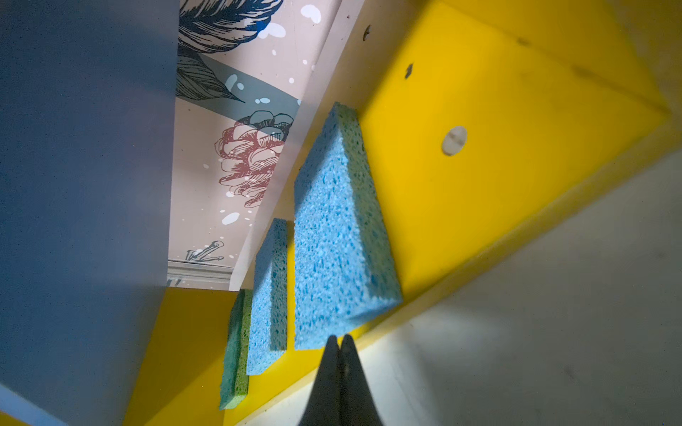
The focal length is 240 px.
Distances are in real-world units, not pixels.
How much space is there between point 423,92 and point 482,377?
0.325ft

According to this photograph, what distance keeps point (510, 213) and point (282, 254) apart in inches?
7.74

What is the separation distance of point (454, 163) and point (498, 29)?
41mm

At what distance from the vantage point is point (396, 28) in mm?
131

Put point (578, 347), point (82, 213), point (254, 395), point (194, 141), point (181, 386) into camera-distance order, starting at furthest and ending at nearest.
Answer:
point (194, 141) > point (181, 386) > point (254, 395) > point (82, 213) > point (578, 347)

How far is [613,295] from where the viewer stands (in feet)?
0.172

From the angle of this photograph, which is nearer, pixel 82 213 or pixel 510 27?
pixel 510 27

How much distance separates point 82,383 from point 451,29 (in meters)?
0.283

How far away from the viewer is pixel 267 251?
249 millimetres

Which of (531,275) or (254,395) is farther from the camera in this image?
(254,395)

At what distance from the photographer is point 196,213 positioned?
60.4 centimetres

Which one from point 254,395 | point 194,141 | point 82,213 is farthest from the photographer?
point 194,141

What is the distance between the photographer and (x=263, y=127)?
1.460ft

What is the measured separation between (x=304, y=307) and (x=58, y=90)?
5.27 inches

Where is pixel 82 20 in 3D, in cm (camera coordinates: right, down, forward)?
(-10.7, -7.3, 9.9)

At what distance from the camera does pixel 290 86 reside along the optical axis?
15.48 inches

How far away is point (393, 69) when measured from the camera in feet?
0.414

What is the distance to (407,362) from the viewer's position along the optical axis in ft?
0.321

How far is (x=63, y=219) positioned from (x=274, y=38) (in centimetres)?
33.3

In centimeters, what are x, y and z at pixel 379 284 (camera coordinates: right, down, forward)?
(1.5, 2.6, 8.8)

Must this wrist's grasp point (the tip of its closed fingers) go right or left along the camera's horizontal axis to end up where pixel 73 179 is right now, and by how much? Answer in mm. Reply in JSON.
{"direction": "left", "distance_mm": 122}

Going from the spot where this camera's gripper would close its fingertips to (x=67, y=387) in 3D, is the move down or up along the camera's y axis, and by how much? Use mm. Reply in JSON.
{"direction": "down", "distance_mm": 47}

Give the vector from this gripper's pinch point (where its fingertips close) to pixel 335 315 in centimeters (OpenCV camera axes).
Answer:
(-0.1, -0.9, 0.7)

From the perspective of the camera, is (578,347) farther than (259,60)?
No

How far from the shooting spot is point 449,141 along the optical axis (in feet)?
0.279

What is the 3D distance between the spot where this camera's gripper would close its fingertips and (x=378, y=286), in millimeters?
29

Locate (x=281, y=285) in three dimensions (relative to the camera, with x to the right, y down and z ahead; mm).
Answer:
(-52, 62, 211)
